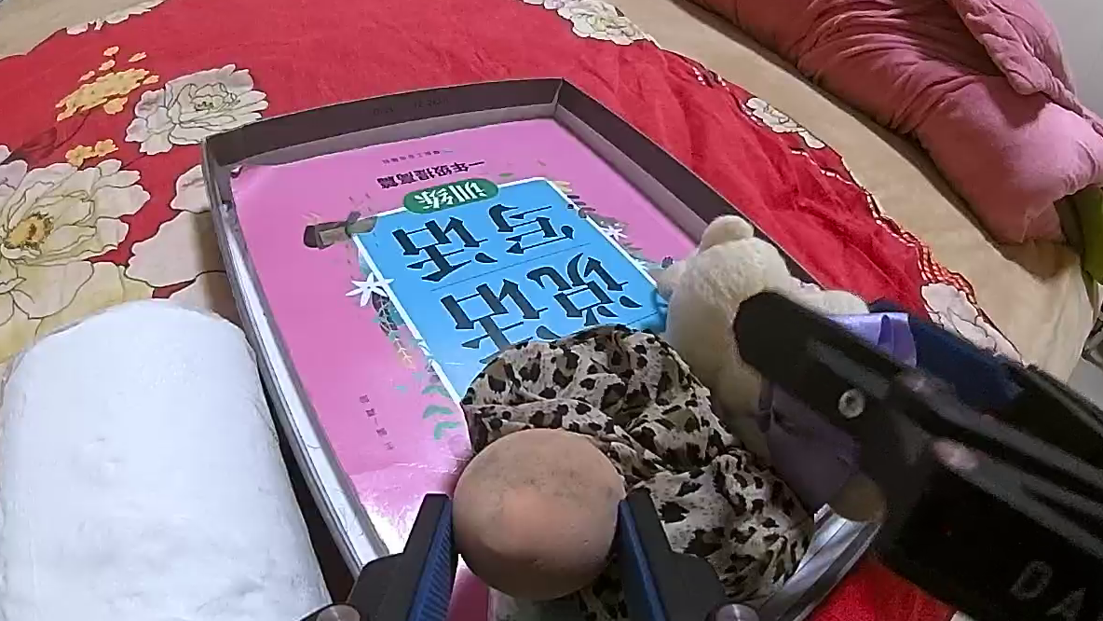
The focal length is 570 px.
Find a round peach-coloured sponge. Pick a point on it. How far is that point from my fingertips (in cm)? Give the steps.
Where the fingertips would meet: at (539, 512), depth ≈ 13.1 cm
Round peach-coloured sponge: at (537, 514), depth ≈ 10.4 cm
Forward = object depth - fingertip depth = 10.4 - 13.1 = -2.7 cm
Right of the fingertips ≈ 0.0 cm
Down from the fingertips ≈ -0.7 cm
Straight-line distance = √(forward² + right² + down²) = √((-2.7)² + 0.0² + (-0.7)²) = 2.8 cm
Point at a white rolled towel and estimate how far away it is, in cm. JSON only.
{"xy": [128, 458], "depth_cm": 9.8}
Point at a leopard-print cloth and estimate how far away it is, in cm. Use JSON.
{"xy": [640, 402], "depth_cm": 15.5}
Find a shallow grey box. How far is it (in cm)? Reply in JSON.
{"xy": [230, 238], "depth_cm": 21.5}
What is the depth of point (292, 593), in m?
0.102
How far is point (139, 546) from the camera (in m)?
0.086
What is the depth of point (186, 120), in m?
0.316
